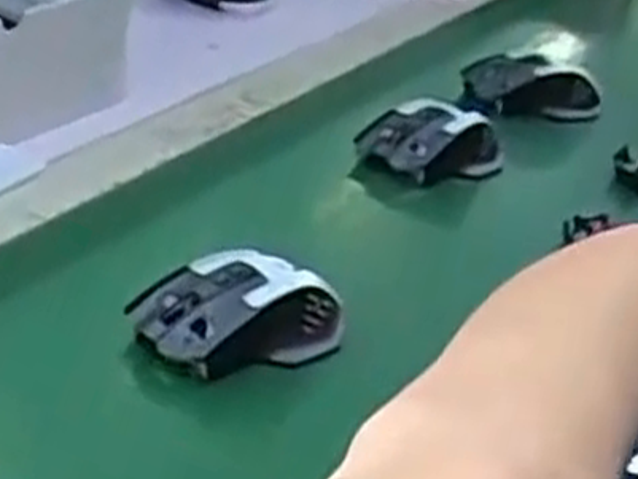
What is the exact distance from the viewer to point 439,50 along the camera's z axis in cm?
103.2

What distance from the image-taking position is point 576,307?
316 mm

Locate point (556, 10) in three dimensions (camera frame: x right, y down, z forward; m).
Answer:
(0.237, -0.229, 1.257)

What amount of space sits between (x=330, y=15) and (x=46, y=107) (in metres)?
0.34

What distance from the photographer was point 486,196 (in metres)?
0.83

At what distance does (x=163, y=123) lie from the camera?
83.2 centimetres

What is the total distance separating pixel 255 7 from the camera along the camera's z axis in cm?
108.2

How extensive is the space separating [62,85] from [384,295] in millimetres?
260

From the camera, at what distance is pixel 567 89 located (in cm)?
95.0

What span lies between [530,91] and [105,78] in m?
0.32

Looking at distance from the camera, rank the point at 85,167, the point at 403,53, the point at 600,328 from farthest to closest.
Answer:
the point at 403,53, the point at 85,167, the point at 600,328

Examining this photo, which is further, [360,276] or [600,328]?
[360,276]

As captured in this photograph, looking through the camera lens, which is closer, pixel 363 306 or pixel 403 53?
pixel 363 306

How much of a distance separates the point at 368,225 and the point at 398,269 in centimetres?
5.1

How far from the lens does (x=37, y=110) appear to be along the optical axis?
2.779ft

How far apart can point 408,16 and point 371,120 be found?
0.953 ft

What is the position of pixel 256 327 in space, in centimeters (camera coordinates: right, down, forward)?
(-3.0, 4.2, 59.9)

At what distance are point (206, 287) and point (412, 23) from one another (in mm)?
536

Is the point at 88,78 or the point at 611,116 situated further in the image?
the point at 611,116

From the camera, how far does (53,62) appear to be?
0.83m

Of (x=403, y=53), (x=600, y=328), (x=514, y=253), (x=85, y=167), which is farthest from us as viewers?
(x=403, y=53)

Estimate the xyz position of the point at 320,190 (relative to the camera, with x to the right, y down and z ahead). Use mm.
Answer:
(1, -31, 802)

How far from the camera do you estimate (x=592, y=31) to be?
4.096ft
